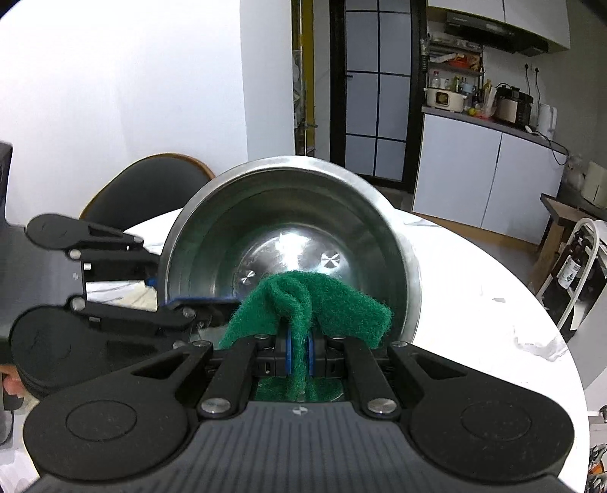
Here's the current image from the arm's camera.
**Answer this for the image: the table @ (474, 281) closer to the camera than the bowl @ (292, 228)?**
no

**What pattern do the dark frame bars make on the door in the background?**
They form a grid of rectangular panes.

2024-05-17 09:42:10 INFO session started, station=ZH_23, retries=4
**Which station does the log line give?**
ZH_23

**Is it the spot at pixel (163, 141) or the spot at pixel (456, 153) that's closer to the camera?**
the spot at pixel (163, 141)

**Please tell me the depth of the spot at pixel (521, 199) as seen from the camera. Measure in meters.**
1.345 m

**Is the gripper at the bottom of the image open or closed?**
Nearly closed, pinching something

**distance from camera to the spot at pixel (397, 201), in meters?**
2.082 m

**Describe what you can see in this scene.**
A black gripper pinches a green cloth against the inside of a shiny metal bowl, while a second black gripper reaches in from the left to the bowl's edge. The bowl is tilted over a round white table with a dark chair behind it. In the background are a black-framed door and a kitchen counter with white cabinets and small appliances.

